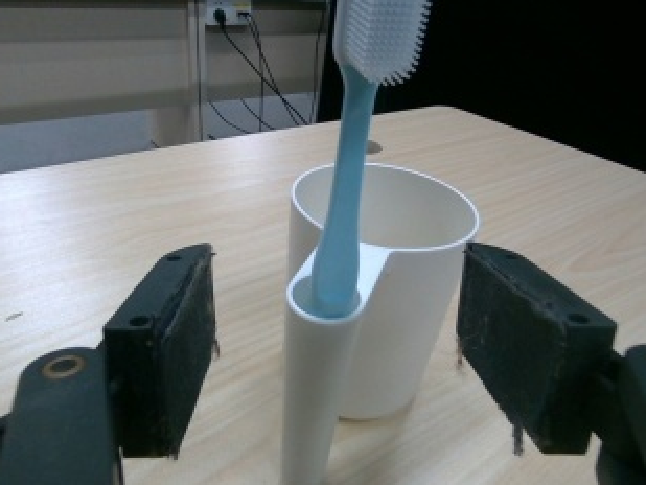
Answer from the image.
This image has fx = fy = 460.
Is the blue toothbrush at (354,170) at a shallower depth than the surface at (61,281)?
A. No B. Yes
B. Yes
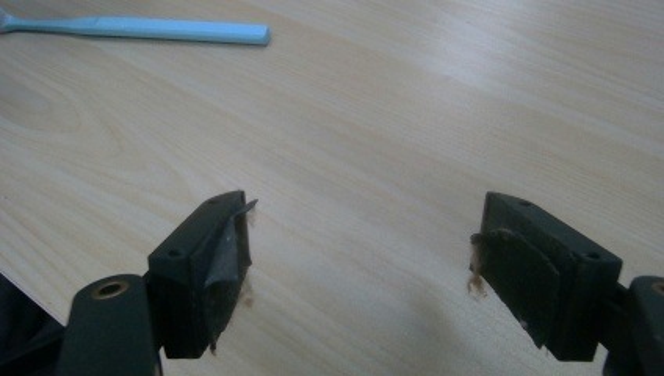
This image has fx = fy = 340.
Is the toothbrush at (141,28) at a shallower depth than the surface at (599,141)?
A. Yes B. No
B. No
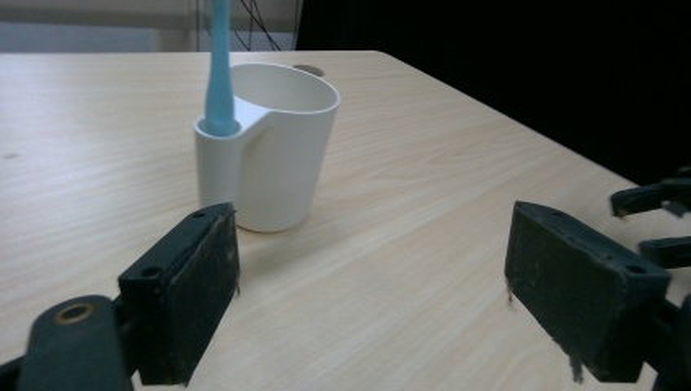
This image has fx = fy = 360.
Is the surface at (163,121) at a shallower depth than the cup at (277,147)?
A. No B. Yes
A. No
